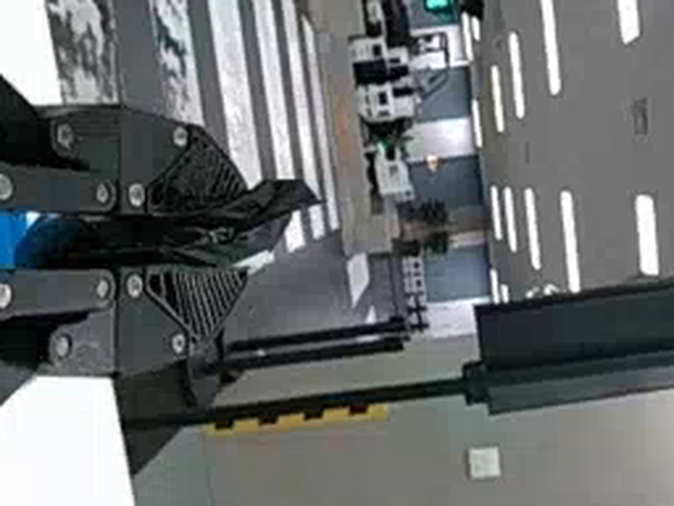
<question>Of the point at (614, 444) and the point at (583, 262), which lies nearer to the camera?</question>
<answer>The point at (614, 444)</answer>
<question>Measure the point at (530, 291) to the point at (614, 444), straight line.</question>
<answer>Roughly 21.9 ft</answer>
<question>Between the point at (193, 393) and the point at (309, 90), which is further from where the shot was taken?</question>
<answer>The point at (309, 90)</answer>
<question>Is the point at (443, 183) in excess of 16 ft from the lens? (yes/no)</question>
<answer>Yes</answer>
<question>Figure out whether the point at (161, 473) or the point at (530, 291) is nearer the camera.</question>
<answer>The point at (161, 473)</answer>
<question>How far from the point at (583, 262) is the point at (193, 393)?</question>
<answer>Roughly 14.8 ft</answer>
